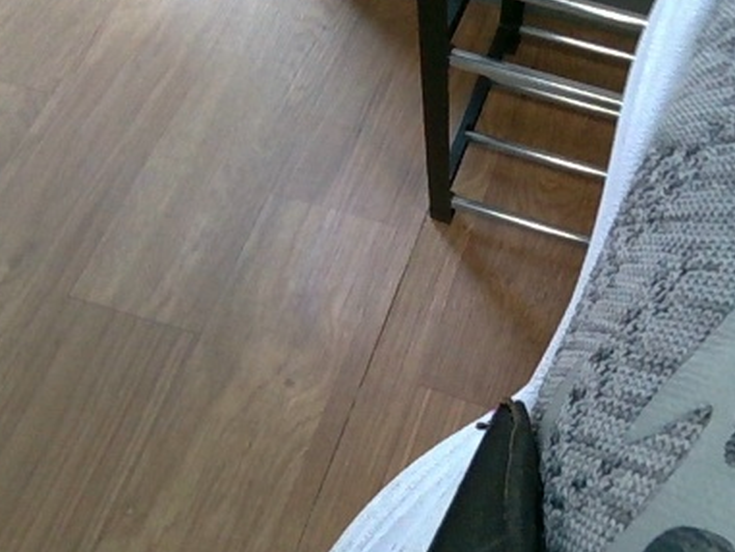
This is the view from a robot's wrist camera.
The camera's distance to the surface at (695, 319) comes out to 76 millimetres.
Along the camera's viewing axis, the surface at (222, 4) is 868 millimetres out.
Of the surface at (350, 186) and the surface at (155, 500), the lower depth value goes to the surface at (155, 500).
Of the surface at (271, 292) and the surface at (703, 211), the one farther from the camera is the surface at (271, 292).
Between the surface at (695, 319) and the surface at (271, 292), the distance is 651 millimetres.
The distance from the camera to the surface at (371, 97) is 792 millimetres.
